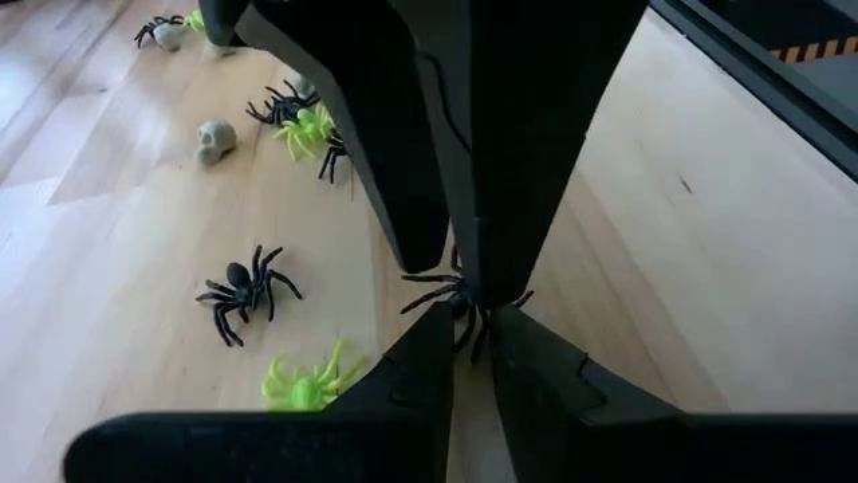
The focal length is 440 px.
Suppose a depth sensor's output is colored so far things are bright and near things are dark. Which of the small yellow-green spider at (x=304, y=391) or the pale skull at (x=216, y=133) shows up brighter? -> the pale skull
Is it false that the small yellow-green spider at (x=304, y=391) is closer to the camera than the pale skull at (x=216, y=133)? -> no
Would turning the camera left swing it toward or away from the pale skull at (x=216, y=133)? -> toward
If a level laser beam moves upward across the image from its bottom, which of the pale skull at (x=216, y=133) or the small yellow-green spider at (x=304, y=391) does it cross first? -> the small yellow-green spider
